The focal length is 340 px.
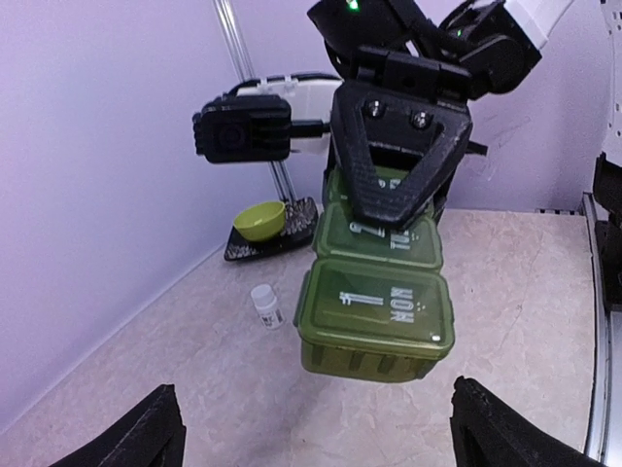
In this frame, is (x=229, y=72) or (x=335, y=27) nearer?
(x=335, y=27)

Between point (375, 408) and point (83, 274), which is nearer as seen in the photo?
point (375, 408)

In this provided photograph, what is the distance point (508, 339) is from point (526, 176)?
15.03 inches

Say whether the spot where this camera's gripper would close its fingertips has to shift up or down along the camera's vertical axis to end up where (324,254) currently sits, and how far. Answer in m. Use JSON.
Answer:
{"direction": "up", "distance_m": 0.045}

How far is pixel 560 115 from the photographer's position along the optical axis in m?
0.468

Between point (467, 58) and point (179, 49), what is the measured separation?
2.201 ft

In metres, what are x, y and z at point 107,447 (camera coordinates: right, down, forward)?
(-0.046, 0.048, 0.057)

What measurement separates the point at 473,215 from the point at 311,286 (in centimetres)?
55.3

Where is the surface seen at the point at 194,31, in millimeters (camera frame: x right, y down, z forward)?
(-274, -471, 673)

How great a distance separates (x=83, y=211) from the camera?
530 mm

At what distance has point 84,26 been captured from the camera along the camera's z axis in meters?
0.470

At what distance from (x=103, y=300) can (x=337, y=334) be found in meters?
0.645

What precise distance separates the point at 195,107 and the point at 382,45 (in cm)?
60.4

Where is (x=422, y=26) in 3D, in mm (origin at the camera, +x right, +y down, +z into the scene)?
(77, -145, 202)

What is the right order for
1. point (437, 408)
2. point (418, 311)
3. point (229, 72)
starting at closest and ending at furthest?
point (418, 311), point (437, 408), point (229, 72)

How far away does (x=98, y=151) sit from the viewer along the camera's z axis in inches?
21.42

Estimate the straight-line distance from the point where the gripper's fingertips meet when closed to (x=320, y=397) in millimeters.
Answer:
279

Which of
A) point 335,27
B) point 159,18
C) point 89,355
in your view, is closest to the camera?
point 335,27

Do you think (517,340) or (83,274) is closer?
(517,340)

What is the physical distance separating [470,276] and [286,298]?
0.275 m

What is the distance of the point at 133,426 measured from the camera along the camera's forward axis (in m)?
0.067

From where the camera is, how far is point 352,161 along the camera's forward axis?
0.405 feet

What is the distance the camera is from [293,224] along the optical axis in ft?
2.349

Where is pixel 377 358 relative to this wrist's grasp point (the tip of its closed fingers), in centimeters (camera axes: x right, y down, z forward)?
(1.6, -1.8, -1.0)

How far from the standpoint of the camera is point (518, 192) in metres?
0.590

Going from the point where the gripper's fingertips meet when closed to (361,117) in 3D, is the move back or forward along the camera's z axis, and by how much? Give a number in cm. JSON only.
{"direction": "forward", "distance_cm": 4.5}

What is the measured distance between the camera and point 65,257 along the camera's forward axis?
1.665 ft
